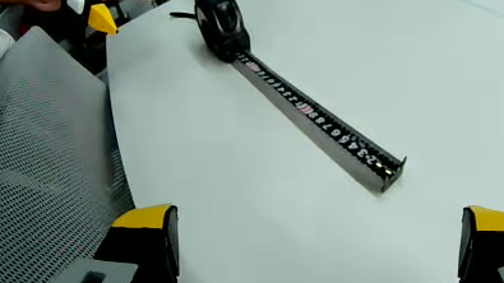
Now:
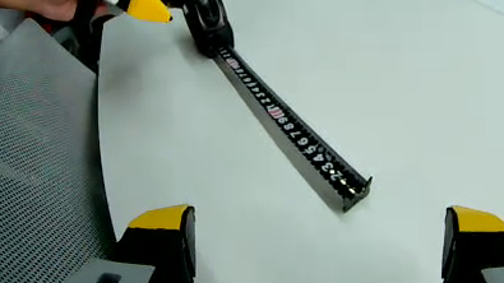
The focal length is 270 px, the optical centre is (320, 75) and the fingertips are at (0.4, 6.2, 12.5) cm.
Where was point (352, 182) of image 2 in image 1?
[388, 164]
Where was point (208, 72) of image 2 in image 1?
[227, 75]
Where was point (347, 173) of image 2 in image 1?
[381, 157]
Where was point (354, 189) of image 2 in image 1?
[389, 170]
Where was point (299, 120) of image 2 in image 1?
[329, 114]
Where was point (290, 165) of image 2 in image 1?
[323, 154]
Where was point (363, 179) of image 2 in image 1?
[397, 160]
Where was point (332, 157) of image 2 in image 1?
[365, 144]
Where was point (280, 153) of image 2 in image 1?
[312, 145]
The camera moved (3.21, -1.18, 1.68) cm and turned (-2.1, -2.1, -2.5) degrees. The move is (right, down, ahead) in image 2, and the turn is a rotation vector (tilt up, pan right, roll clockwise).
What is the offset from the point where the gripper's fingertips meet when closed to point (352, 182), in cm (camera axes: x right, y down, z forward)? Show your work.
Same point in image 1: (388, 164)
Lens distortion: small
Without the rotation = (388, 164) rotated by (2.1, 2.1, 2.5) degrees = (394, 157)
Disparity in x = 394 - 352 = 42 px
Pixels from centre = 394 - 320 = 74 px
Depth = (focal length * move right - pixels from centre * move ahead) / disparity = (270 * 3.21 - 74 * 1.68) / 42 = (866.7 - 124.32) / 42 = 742.38 / 42 = 17.7 cm
Right of the camera ≈ 2.2 cm
Down from the camera ≈ 7.5 cm
From the fingertips = (right, down, depth) - fingertips = (2.2, 7.5, 17.7) - (0.4, 6.2, 12.5) = (1.8, 1.3, 5.2) cm
If I closed now, would that point be between the fingertips? no
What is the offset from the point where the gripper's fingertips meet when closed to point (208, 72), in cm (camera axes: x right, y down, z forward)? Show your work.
Same point in image 1: (227, 75)
Lens distortion: too large to triangulate
Estimated depth ≈ 29.1 cm
Right of the camera ≈ -12.8 cm
Down from the camera ≈ -0.4 cm
From the fingertips = (right, down, depth) - fingertips = (-12.8, -0.4, 29.1) - (0.4, 6.2, 12.5) = (-13.2, -6.6, 16.6) cm
If I closed now, would that point be between the fingertips? no
